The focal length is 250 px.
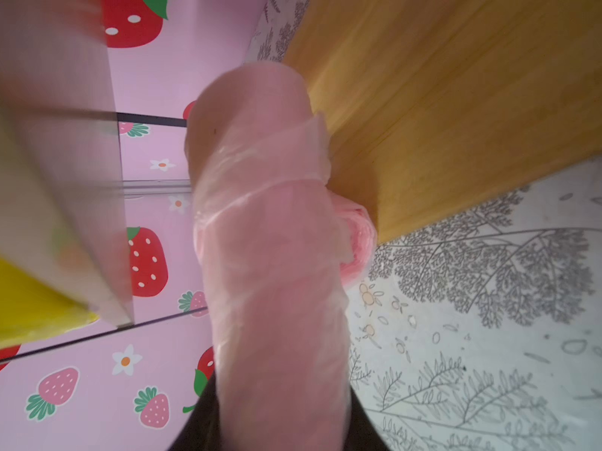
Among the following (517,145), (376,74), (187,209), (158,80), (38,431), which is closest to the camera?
(517,145)

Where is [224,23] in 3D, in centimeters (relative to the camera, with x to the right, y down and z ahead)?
(-10.7, -25.9, 33.4)

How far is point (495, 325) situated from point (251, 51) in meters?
0.370

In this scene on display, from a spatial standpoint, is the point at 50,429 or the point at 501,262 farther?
the point at 50,429

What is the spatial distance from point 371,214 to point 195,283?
2.122 ft

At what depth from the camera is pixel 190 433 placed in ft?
0.195

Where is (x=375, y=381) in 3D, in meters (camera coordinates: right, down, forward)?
(0.058, 0.117, 0.212)

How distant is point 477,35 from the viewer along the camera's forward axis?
0.127m

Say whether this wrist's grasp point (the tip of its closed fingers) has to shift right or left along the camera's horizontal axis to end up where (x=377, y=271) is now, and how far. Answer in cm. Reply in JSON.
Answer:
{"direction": "right", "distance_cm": 6.7}

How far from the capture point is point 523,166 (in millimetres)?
120

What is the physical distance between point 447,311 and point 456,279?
0.020 meters

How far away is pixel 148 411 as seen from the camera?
57.4 cm

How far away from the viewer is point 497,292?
0.141m

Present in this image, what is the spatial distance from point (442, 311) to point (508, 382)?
4.0 centimetres

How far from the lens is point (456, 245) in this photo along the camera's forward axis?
15.4 cm

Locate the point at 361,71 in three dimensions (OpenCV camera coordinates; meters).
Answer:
(0.041, -0.101, 0.182)

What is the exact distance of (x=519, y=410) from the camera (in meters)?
0.139

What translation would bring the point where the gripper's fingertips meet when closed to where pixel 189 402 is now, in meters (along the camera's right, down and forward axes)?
(-0.278, 0.371, 0.528)

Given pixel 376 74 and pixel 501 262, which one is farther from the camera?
pixel 376 74

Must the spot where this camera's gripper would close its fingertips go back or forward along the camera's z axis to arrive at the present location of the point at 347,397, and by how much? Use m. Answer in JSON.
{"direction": "back", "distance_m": 0.023}

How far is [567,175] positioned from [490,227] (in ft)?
0.112

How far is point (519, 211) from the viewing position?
131 millimetres

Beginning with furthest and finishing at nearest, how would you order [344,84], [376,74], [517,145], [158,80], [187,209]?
[187,209], [158,80], [344,84], [376,74], [517,145]

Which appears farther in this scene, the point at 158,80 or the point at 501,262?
the point at 158,80

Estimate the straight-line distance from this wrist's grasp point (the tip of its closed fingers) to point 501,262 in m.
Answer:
0.121

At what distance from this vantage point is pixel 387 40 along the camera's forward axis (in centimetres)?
16.4
